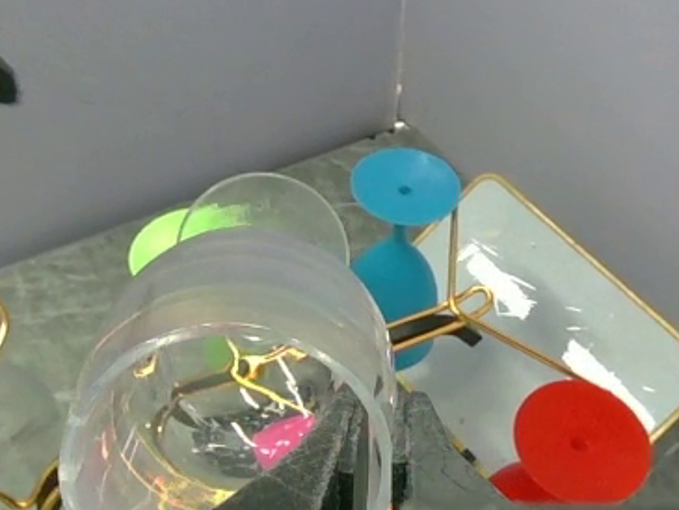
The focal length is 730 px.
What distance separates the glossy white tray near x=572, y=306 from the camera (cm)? 64.6 cm
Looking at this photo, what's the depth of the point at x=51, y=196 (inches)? 33.0 in
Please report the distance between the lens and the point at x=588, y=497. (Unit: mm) 353 mm
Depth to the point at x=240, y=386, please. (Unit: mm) 175 mm
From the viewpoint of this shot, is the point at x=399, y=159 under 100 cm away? Yes
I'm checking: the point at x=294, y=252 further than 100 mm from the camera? Yes
